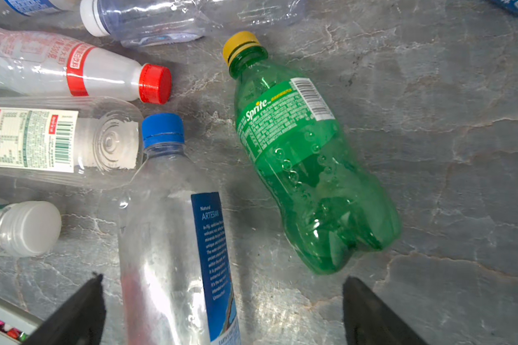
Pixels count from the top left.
[request] The white cap near (x=90, y=15) gets reached by a sideways scan starting at the image centre if the scan goes which way, left or right?
[reply] left
[request] Suppose the frame were flipped horizontally; would the green bottle near (x=340, y=217) then be rightward of the white cap near (x=90, y=15)?
[reply] no
